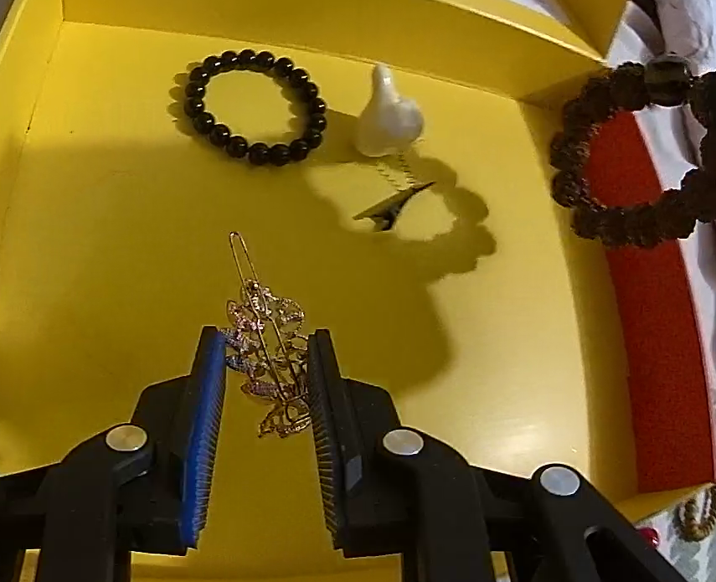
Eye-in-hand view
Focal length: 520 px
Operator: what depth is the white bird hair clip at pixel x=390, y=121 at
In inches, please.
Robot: approximately 9 in
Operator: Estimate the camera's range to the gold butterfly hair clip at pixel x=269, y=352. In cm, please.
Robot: approximately 13 cm
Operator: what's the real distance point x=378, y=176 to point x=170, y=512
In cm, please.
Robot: approximately 20 cm
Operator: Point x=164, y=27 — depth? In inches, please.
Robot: approximately 9 in
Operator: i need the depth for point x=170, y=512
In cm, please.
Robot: approximately 7 cm
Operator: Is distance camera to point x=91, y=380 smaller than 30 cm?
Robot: yes
